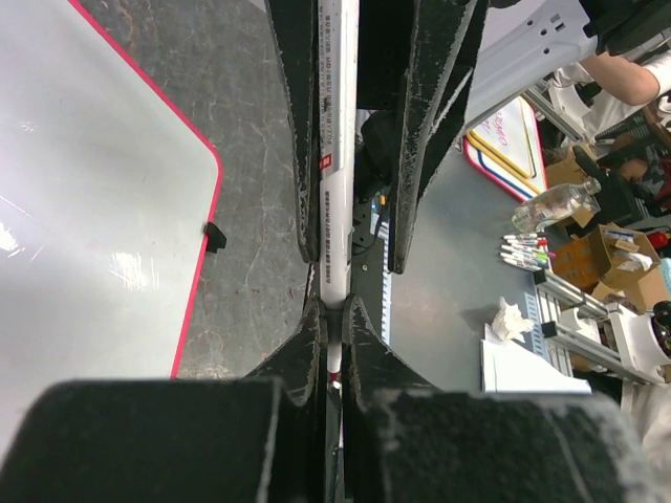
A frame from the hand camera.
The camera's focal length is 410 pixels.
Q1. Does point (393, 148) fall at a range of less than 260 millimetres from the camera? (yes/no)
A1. no

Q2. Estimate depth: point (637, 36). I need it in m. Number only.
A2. 0.383

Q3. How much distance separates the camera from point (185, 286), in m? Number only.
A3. 0.370

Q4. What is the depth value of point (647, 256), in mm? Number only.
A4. 2291

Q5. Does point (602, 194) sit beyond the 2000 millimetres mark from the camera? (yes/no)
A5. yes

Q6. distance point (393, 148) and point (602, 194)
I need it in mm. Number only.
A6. 3185

